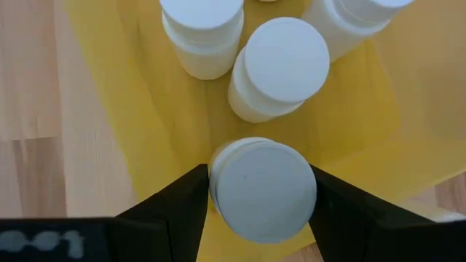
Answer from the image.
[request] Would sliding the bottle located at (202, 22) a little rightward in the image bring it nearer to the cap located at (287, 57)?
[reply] Yes.
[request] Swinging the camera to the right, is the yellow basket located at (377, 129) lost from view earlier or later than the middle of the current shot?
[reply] Later.
